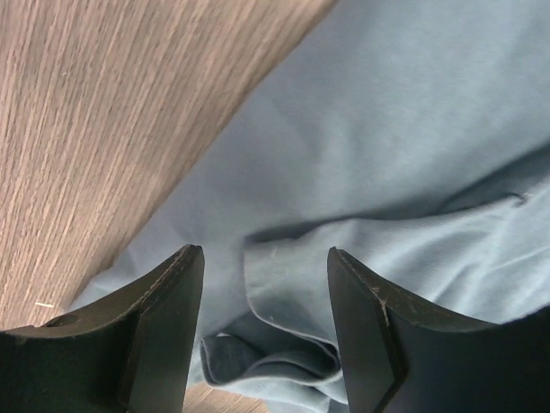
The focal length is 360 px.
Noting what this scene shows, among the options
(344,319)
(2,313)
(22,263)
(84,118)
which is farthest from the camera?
(2,313)

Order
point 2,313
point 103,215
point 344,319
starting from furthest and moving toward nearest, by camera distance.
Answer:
point 2,313
point 103,215
point 344,319

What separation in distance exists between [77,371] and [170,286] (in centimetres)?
4.5

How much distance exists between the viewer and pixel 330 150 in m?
0.15

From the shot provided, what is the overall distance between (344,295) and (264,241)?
2.66 inches

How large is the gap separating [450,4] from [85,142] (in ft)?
0.49

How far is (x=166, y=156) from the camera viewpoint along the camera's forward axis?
0.514 feet

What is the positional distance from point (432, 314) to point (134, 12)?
5.25 inches

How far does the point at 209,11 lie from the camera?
124mm

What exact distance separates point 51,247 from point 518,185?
22.4 cm

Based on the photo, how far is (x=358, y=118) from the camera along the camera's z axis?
0.14 metres

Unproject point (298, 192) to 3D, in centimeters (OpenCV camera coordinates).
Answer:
(1.1, -0.6, 16.4)

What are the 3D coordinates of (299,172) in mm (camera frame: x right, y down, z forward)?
(11, -15, 158)

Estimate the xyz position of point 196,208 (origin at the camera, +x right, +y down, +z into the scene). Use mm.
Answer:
(-37, 1, 167)

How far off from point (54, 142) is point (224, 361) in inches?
5.49

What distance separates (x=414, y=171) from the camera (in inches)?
5.77

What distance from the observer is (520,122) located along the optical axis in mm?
137

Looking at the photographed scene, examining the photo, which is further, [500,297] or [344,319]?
[500,297]

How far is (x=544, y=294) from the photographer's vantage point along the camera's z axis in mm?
191

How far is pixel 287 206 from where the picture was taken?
0.17 metres

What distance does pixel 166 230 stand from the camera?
0.18 meters

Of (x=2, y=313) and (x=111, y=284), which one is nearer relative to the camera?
(x=111, y=284)

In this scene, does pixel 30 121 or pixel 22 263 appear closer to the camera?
pixel 30 121
